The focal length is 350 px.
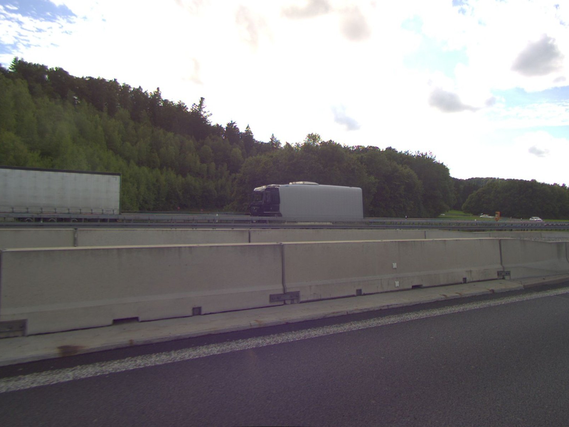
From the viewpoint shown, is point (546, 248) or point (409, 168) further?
point (409, 168)

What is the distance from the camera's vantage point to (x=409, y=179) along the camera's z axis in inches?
2864

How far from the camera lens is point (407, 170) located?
72.8m

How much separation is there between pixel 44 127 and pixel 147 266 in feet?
209

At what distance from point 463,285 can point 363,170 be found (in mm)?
56503

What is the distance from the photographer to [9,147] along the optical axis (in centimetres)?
3401

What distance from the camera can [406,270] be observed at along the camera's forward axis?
6867mm

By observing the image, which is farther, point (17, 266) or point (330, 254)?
point (330, 254)

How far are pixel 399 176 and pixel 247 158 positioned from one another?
30601mm

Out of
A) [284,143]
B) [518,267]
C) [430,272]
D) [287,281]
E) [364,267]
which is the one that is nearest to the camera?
[287,281]

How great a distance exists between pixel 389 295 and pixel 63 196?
24593 mm

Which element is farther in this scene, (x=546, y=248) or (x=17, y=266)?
(x=546, y=248)

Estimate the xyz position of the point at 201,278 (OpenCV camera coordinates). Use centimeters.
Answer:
(-116, 86, 486)

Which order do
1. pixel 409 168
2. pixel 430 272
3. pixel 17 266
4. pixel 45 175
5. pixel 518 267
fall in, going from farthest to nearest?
pixel 409 168
pixel 45 175
pixel 518 267
pixel 430 272
pixel 17 266

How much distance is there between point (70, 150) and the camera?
46.6 m

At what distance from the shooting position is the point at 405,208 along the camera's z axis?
71.9 metres

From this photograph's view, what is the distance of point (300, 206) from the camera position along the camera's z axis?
30.9m

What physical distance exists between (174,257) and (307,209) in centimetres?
2676

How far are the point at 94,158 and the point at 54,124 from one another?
1071cm

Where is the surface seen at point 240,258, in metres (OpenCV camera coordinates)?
(-0.66, 0.65, 5.19)

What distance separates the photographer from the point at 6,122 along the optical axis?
1804 inches

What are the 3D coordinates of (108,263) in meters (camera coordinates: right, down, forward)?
(-2.20, 0.59, 4.31)

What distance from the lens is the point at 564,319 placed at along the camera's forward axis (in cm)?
541
